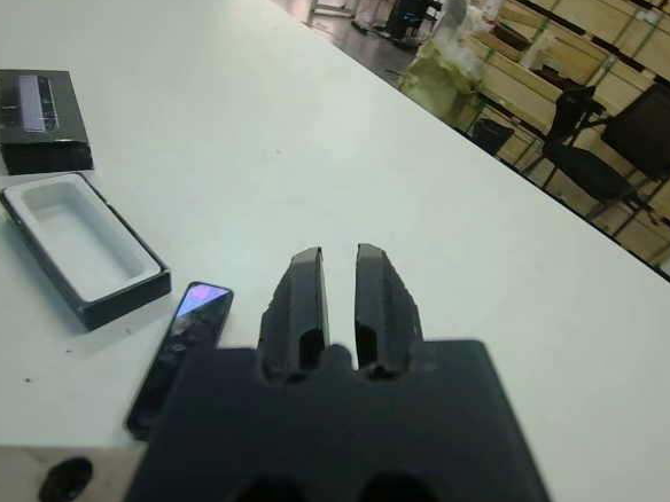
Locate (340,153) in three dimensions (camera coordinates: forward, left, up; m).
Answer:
(0.412, -0.006, 0.117)

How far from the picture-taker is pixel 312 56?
2.038 ft

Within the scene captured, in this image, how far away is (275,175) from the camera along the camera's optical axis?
0.340 m

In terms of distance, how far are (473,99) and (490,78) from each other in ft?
0.544

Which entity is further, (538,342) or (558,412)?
(538,342)

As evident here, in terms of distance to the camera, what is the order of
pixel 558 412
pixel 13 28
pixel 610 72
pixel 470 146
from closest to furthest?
1. pixel 558 412
2. pixel 13 28
3. pixel 470 146
4. pixel 610 72

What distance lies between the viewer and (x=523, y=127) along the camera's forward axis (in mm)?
2334

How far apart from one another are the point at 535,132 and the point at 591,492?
2.581 m

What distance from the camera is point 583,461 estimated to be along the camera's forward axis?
0.725 feet

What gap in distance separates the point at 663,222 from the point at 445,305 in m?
2.601

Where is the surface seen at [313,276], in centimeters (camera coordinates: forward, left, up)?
(9.3, 0.6, -0.7)

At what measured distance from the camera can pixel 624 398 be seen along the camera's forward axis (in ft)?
0.903

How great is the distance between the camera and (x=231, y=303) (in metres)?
0.213

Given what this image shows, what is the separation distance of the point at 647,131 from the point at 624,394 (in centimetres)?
219.4

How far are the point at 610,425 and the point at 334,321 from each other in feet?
0.763

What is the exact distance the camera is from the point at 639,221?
82.41 inches

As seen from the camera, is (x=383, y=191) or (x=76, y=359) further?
(x=383, y=191)

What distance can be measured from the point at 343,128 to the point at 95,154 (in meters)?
0.283

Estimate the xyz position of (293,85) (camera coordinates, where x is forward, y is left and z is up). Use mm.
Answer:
(504, 60, 238)

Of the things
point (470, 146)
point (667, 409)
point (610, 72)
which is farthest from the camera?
point (610, 72)

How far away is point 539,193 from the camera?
1.736 feet

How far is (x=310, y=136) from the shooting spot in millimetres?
417

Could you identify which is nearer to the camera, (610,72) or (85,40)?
(85,40)
